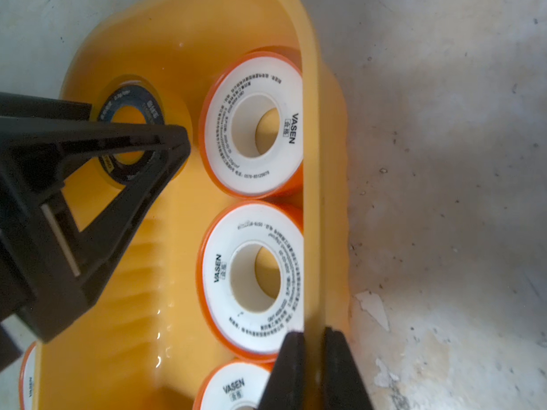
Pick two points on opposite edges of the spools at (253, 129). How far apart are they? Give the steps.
Physical span ≈ 6.1 cm
Opposite edges: (252, 56), (254, 196)
Span in the image = √((254 − 252)² + (196 − 56)²) = 140 px
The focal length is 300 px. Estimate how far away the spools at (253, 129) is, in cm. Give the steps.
Distance = focal length × physical span ÷ span in the image = 300 × 6.1 ÷ 140 = 13.1 cm
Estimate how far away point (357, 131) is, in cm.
15.5
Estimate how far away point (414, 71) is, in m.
0.144
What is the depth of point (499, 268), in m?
0.123
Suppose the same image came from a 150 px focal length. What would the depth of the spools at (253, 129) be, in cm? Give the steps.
Distance = focal length × physical span ÷ span in the image = 150 × 6.1 ÷ 140 = 6.5 cm
